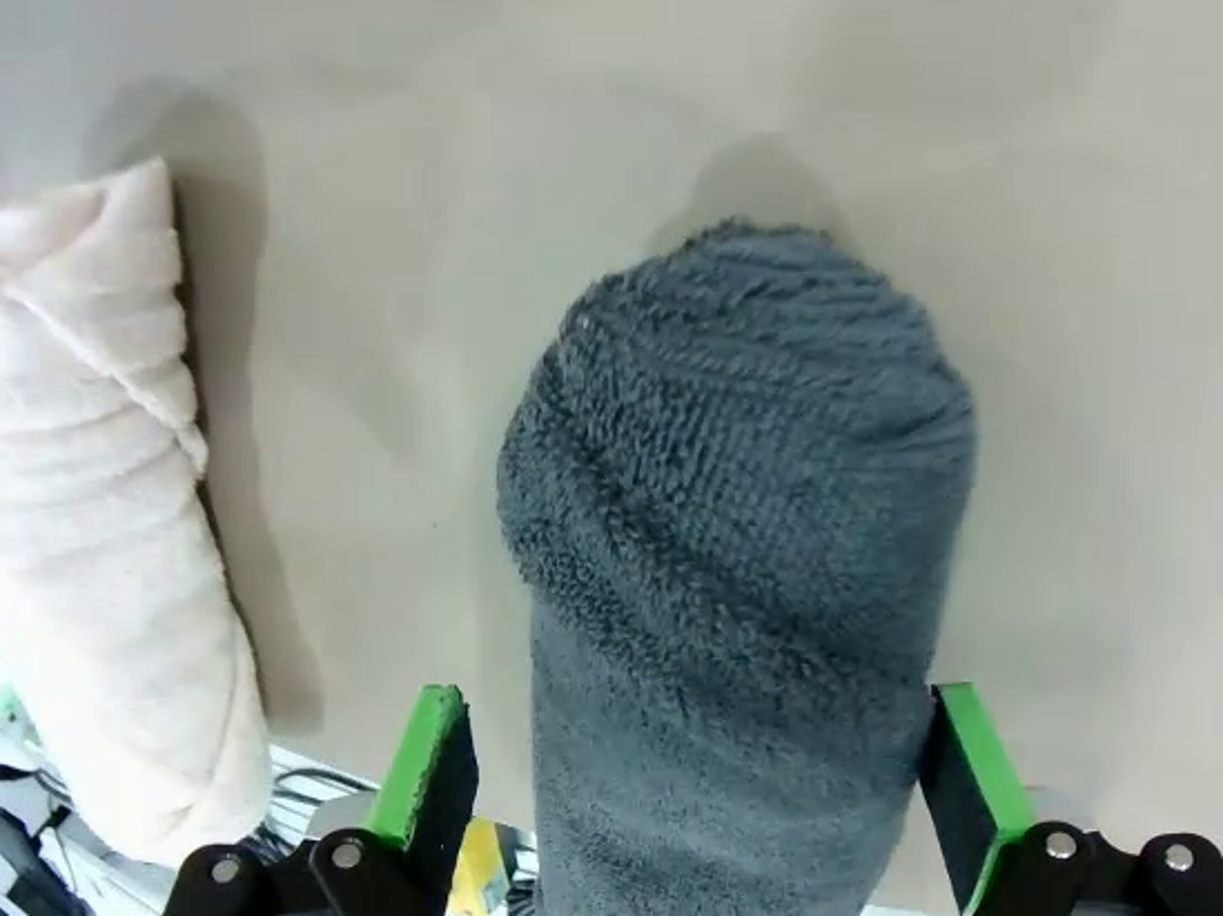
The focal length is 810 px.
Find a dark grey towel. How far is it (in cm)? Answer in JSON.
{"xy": [736, 578], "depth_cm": 11.6}
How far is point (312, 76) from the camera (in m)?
0.155
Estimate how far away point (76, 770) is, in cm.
18.3
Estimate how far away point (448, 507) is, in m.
0.203
